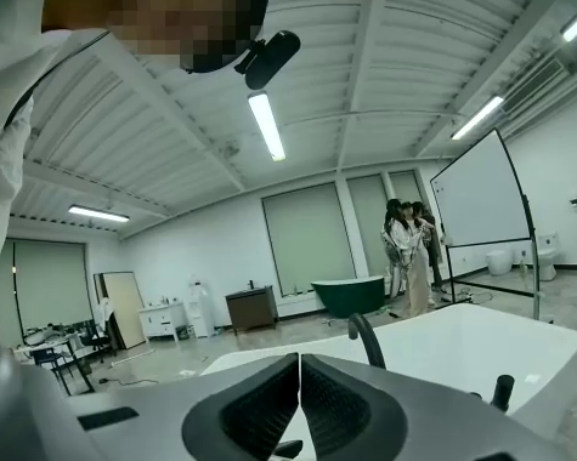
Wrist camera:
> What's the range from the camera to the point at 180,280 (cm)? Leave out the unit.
518.9
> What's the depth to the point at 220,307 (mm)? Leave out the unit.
4906
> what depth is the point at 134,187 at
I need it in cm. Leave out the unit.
421.0
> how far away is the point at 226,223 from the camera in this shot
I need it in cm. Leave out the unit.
542.2
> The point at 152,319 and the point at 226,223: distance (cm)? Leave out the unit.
379.1
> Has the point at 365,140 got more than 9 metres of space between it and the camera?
no
